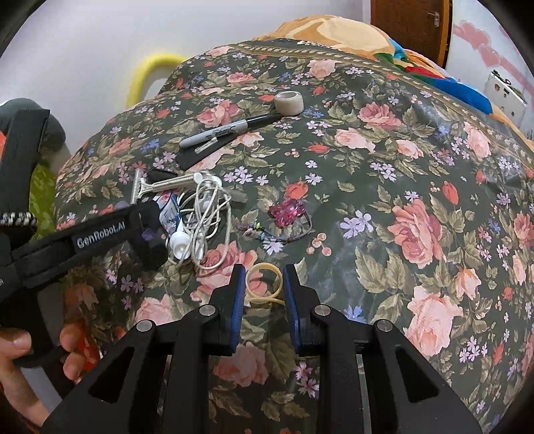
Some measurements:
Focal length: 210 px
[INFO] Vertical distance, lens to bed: 137 mm
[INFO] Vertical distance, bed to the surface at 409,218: 0 mm
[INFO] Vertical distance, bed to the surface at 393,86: 39 mm
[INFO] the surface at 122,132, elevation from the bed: 35 mm
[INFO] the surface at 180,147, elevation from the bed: 16 mm
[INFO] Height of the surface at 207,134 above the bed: 17 mm
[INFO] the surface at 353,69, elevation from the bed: 43 mm
